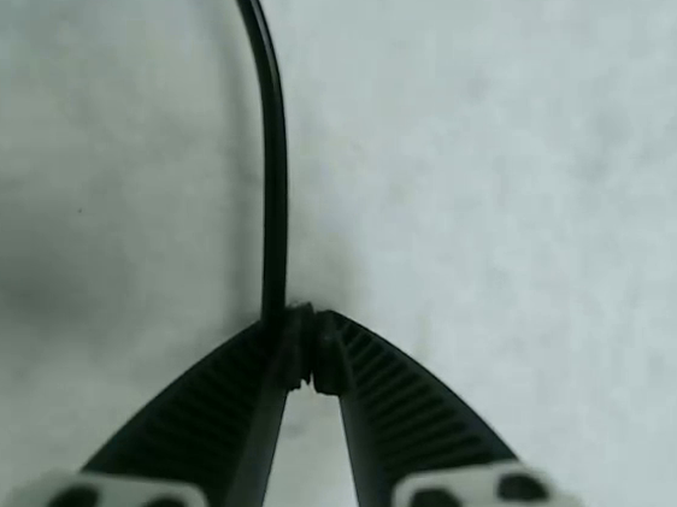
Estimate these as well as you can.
How far off is the surface at (383,391) from whoever took this picture?
Options: 5 centimeters | 10 centimeters
10 centimeters
How far away does the surface at (321,129) sit from the point where this was shot?
Options: 7 centimeters | 11 centimeters
11 centimeters
How far does the camera sit from the surface at (21,74)?
Options: 6 centimeters | 11 centimeters
11 centimeters
How far is the surface at (21,74) away from the surface at (383,391)?
Options: 9 centimeters | 18 centimeters
9 centimeters
Distance of the surface at (327,287) relative to the surface at (321,129)?
Options: 3 centimeters | 2 centimeters
3 centimeters
need distance the surface at (494,74) to the surface at (239,152)
Options: 8 centimeters | 5 centimeters
5 centimeters
how far away is the surface at (327,287) from the camera in this shot
Options: 27 centimeters | 12 centimeters
12 centimeters
Estimate depth: the surface at (368,12).
Options: 5 centimeters | 10 centimeters | 21 centimeters | 3 centimeters
10 centimeters
